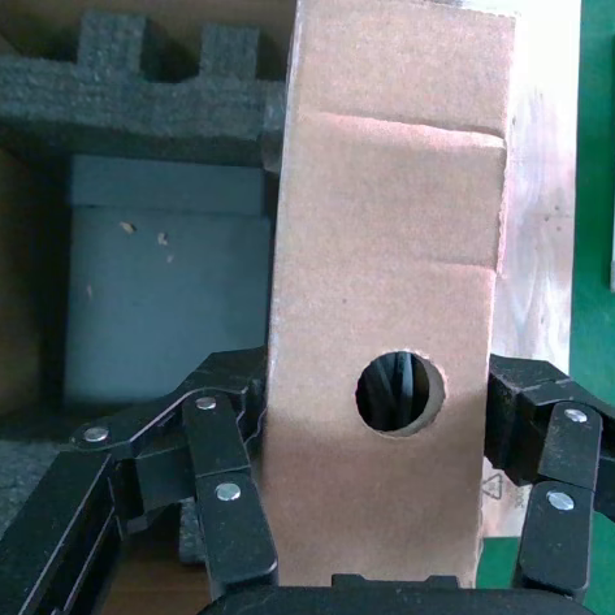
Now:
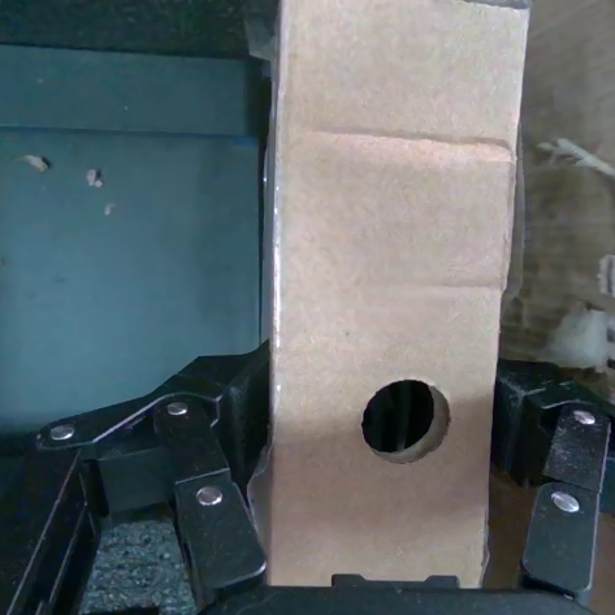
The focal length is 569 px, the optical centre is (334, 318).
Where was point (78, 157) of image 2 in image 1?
[154, 225]
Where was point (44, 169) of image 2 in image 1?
[131, 232]
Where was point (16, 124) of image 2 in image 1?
[118, 204]
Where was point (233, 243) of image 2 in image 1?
[250, 286]
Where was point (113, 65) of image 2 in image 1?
[181, 170]
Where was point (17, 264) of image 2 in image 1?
[109, 292]
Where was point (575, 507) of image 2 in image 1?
on the gripper
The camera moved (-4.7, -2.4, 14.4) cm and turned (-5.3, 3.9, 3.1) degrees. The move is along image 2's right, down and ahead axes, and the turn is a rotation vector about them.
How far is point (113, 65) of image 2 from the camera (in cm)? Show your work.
Match in image 1: (181, 170)
Lens distortion: small
Without the rotation = (181, 170) rotated by (5.3, -3.9, -3.1) degrees = (124, 118)
Disparity in y = 118 − 65 = 53 px
Pixels from centre = 118 − 318 = -200 px
Depth = (focal length × move down − pixels from centre × move ahead) ÷ disparity = (569 × (-2.4) − (-200) × 14.4) ÷ 53 = (-1365.6 − (-2880)) ÷ 53 = 1514.4 ÷ 53 = 28.6 cm
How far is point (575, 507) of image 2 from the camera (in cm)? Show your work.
Match in image 1: it moves with the camera, so can't triangulate
Depth ≈ 8.7 cm
